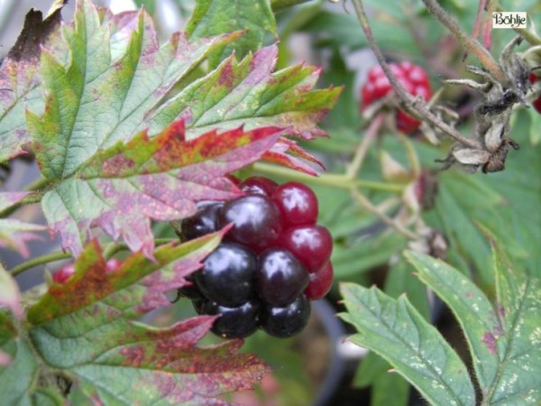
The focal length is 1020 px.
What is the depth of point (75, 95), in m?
0.136
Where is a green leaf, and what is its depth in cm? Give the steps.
Position in the image: (151, 184)
Edges: (48, 220), (279, 133)
Size in the image = sqrt((279 - 48)^2 + (220 - 133)^2) = 247 px
Real size ≈ 3.1 cm
Distance = focal length * real size / size in the image = 1020 * 3.1 / 247 = 12.8 cm
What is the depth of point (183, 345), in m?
0.127
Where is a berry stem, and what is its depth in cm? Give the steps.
Position in the image: (326, 179)
Edges: (254, 168), (402, 189)
Size in the image = sqrt((402 - 254)^2 + (189 - 168)^2) = 149 px
Real size ≈ 2.9 cm
Distance = focal length * real size / size in the image = 1020 * 2.9 / 149 = 19.9 cm
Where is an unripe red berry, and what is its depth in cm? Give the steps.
Position in the image: (407, 80)
Edges: (367, 80), (428, 98)
Size in the image = sqrt((428 - 367)^2 + (98 - 80)^2) = 64 px
Real size ≈ 1.3 cm
Distance = focal length * real size / size in the image = 1020 * 1.3 / 64 = 20.7 cm
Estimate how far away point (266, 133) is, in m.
0.125
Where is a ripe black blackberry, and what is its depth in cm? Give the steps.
Position in the image: (261, 260)
Edges: (235, 337), (288, 182)
Size in the image = sqrt((288 - 235)^2 + (337 - 182)^2) = 164 px
Real size ≈ 2.1 cm
Distance = focal length * real size / size in the image = 1020 * 2.1 / 164 = 13.1 cm
